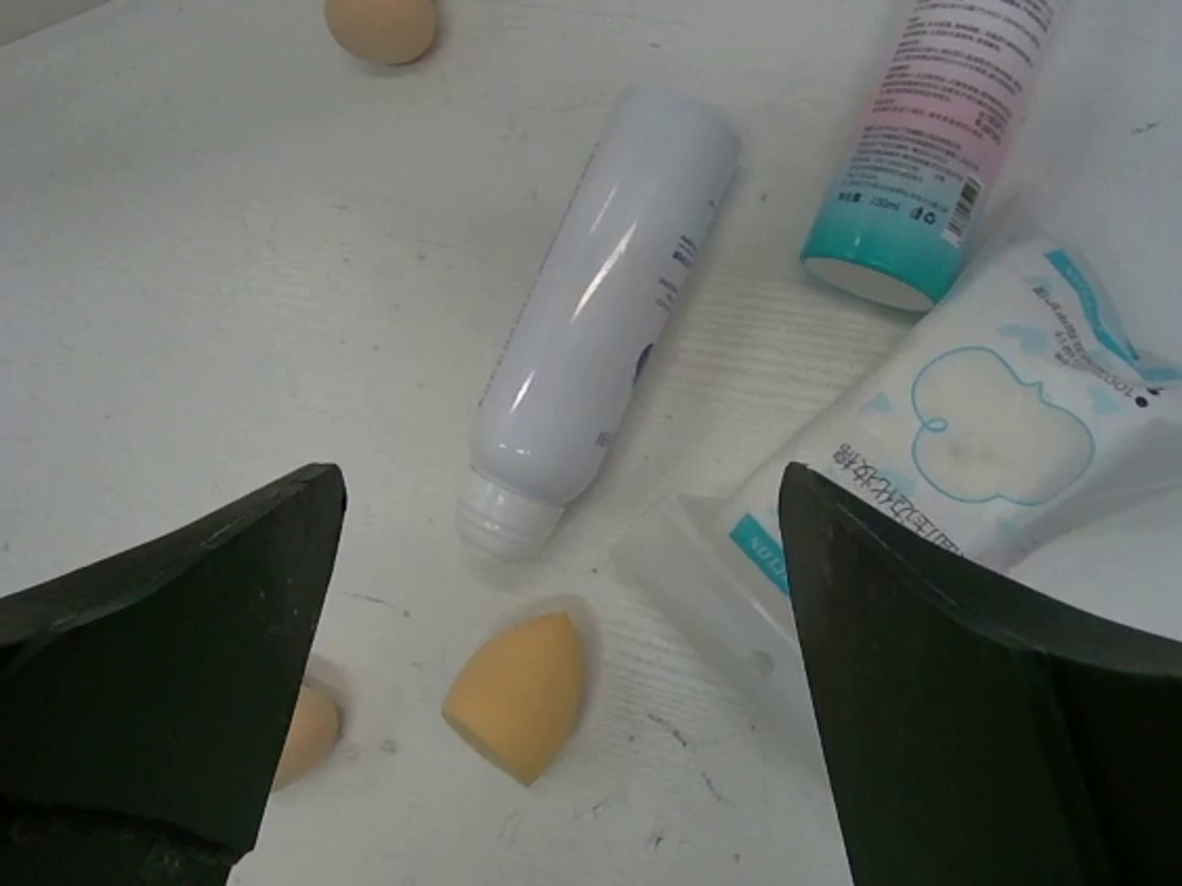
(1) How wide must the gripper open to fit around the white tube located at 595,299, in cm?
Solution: About 4.1 cm, judging by the image.
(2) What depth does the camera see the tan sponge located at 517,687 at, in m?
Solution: Somewhere near 0.252 m.
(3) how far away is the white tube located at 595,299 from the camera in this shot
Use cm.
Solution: I'd estimate 24.8 cm.
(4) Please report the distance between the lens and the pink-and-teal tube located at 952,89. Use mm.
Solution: That's 226 mm.
